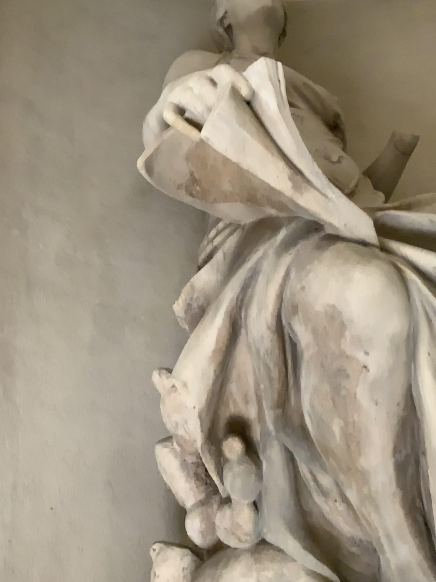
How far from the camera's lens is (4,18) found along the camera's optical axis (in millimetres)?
2344

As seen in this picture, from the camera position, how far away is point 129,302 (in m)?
2.22

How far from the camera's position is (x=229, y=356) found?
1429mm

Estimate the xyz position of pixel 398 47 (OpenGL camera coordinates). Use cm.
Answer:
(111, 149, -325)

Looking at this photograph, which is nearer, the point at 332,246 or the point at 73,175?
the point at 332,246

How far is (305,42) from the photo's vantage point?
342 centimetres

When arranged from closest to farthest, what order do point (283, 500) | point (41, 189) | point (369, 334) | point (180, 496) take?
point (369, 334)
point (283, 500)
point (180, 496)
point (41, 189)

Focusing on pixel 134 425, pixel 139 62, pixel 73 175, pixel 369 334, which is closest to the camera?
pixel 369 334

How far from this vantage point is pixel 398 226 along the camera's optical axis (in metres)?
1.39

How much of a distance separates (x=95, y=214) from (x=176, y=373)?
1162 mm

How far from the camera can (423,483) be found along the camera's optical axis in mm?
1330

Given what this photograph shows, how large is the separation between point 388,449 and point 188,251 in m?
1.51

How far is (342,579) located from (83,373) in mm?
1104

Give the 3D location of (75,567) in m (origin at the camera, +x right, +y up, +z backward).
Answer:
(-0.45, -0.88, -1.67)

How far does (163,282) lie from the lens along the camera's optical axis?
92.9 inches

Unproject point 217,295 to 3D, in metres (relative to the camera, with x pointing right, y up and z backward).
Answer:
(0.00, -0.01, -1.52)

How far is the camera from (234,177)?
54.9 inches

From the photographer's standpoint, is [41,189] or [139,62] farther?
[139,62]

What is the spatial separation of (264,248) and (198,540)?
0.84 meters

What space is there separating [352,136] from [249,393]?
2.17 meters

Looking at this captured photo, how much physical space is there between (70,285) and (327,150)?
112 cm

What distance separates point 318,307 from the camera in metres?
1.13

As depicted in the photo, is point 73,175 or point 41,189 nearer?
point 41,189
